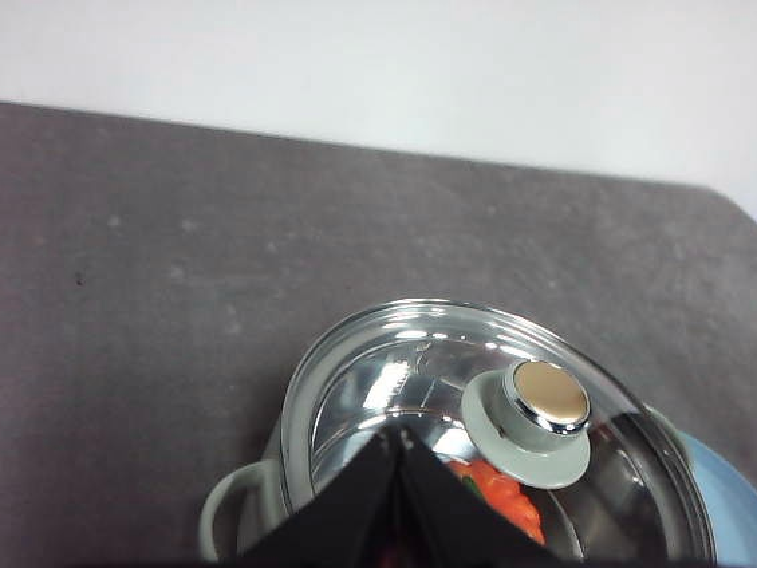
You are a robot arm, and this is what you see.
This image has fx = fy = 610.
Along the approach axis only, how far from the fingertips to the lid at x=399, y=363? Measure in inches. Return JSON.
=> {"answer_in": 9}
